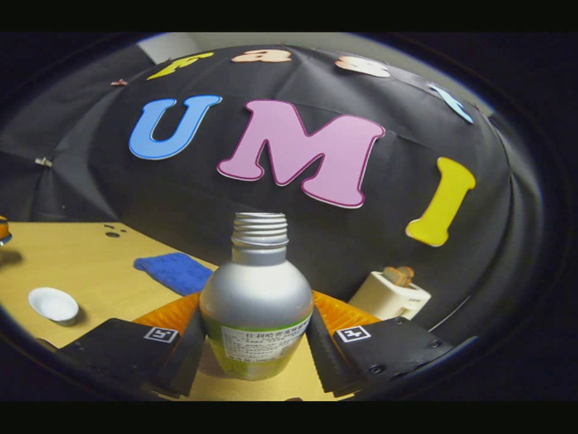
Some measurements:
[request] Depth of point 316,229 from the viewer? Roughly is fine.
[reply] approx. 44cm
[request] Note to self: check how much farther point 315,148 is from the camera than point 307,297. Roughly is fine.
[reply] approx. 30cm
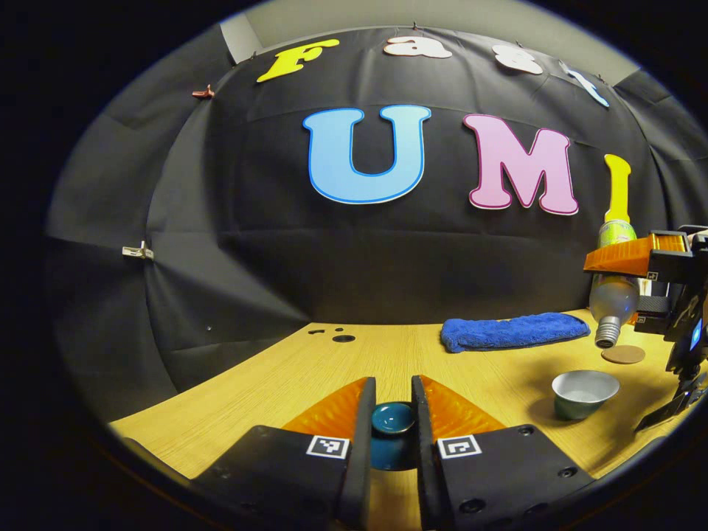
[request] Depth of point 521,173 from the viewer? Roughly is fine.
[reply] approx. 49cm
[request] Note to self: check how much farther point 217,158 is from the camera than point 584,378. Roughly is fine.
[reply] approx. 42cm
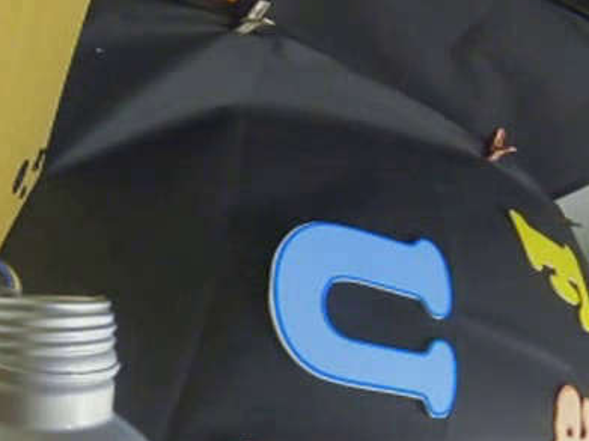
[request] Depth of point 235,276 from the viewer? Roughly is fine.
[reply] approx. 53cm
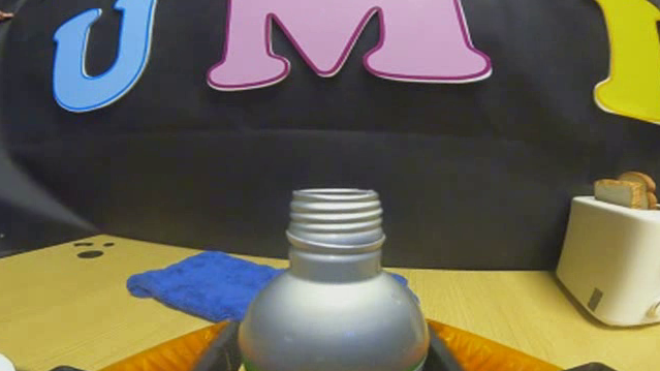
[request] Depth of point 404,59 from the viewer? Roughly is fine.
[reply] approx. 35cm
